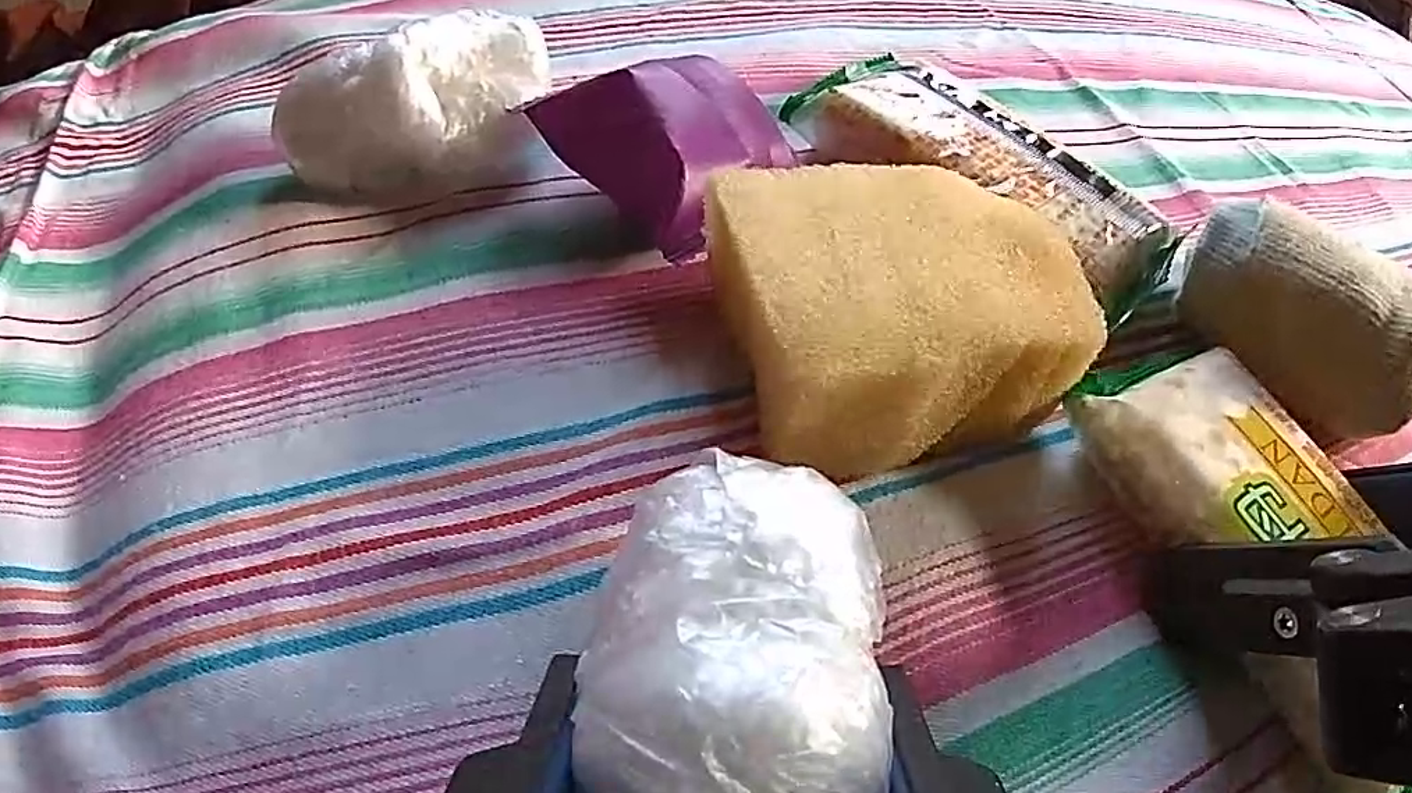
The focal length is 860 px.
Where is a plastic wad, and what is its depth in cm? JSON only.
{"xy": [737, 731], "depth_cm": 8.7}
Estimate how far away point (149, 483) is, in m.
0.138
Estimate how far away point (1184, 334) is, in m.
0.194
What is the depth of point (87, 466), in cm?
14.5
